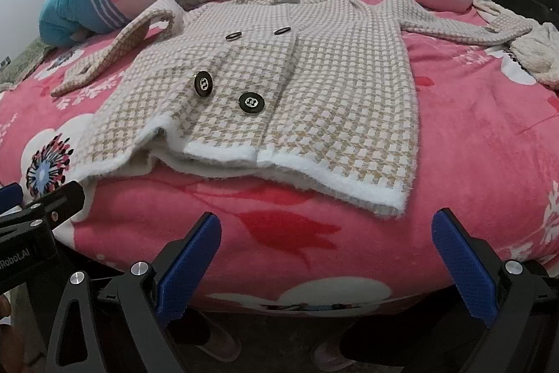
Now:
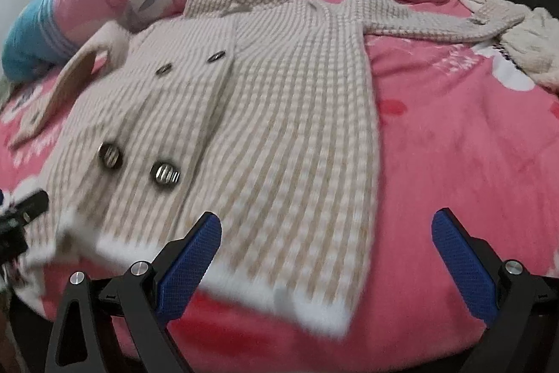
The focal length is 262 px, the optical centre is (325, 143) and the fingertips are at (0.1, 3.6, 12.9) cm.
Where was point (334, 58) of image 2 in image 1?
[378, 42]
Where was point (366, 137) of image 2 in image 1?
[408, 93]
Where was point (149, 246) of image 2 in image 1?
[240, 148]
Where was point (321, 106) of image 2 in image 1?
[372, 72]
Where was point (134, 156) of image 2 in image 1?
[222, 88]
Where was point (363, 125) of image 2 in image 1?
[405, 85]
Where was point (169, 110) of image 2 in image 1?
[251, 60]
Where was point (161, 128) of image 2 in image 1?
[247, 71]
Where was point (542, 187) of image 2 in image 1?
[537, 146]
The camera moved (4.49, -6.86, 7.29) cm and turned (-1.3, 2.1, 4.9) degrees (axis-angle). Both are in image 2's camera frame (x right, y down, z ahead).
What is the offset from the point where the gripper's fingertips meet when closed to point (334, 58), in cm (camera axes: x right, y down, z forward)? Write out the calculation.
Match in image 1: (378, 42)
Lens distortion: too large to triangulate
Depth ≈ 32.0 cm
Right of the camera ≈ 1.1 cm
Down from the camera ≈ -10.8 cm
Offset = (right, down, depth) - fingertips = (1.1, -10.8, 32.0) - (0.1, 3.6, 12.9) = (1.0, -14.4, 19.1) cm
If I closed now, would that point be between the fingertips? no
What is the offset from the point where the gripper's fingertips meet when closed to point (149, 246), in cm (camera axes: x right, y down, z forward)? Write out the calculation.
Match in image 1: (240, 148)
Lens distortion: too large to triangulate
Depth ≈ 14.5 cm
Right of the camera ≈ -12.6 cm
Down from the camera ≈ 7.3 cm
Offset = (right, down, depth) - fingertips = (-12.6, 7.3, 14.5) - (0.1, 3.6, 12.9) = (-12.7, 3.7, 1.6) cm
If I closed now, would that point be between the fingertips? no
